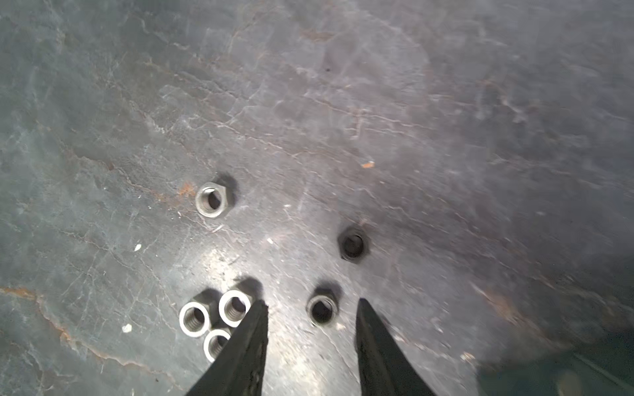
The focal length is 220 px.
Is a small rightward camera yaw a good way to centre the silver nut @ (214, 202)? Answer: No.
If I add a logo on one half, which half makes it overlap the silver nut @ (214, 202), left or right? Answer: Left.
